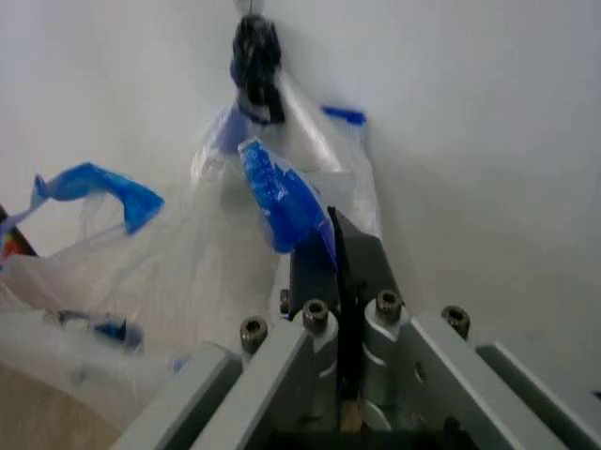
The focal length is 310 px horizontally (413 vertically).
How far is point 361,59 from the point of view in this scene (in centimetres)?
38.1

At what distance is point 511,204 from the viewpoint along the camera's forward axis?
40.8 centimetres

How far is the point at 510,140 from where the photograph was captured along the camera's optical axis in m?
0.37

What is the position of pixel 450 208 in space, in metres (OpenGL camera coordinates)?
(0.219, 0.021, -0.435)

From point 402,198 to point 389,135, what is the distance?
0.251 ft

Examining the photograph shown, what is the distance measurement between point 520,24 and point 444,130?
0.11 m

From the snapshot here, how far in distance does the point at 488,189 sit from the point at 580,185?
0.328ft

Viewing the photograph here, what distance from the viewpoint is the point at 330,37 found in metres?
0.38

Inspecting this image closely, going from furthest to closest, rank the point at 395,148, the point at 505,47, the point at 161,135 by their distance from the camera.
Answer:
the point at 161,135, the point at 395,148, the point at 505,47

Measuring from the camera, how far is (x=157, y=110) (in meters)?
0.50

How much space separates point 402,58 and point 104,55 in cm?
45.1

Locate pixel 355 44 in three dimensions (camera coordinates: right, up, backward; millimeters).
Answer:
(72, 170, -375)

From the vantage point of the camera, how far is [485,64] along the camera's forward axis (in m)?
0.35

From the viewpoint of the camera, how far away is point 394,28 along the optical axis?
1.169 ft

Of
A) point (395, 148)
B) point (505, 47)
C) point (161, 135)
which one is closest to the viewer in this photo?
point (505, 47)

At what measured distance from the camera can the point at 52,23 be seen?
0.48 meters

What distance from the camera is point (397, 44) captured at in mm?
363

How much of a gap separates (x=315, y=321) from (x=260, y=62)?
338mm

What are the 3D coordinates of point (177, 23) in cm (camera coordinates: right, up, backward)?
(-16.7, 21.5, -42.5)

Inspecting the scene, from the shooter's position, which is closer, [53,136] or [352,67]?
[352,67]

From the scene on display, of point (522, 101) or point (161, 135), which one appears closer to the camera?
point (522, 101)

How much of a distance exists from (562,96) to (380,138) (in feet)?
0.66
